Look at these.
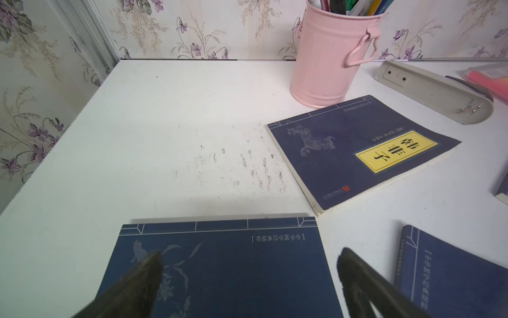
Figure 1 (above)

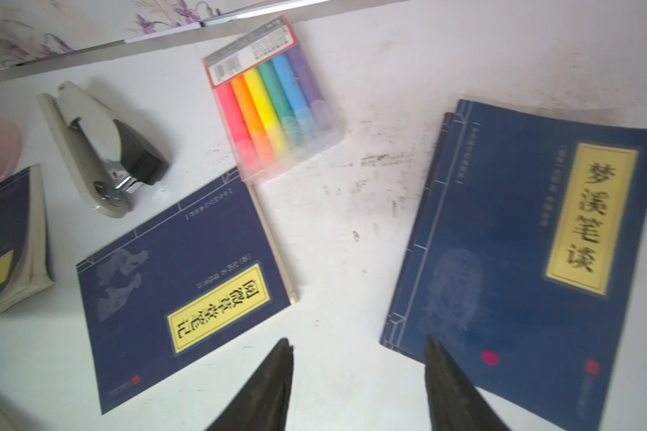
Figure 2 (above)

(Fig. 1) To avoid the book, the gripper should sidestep left.
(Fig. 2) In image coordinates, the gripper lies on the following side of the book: left.
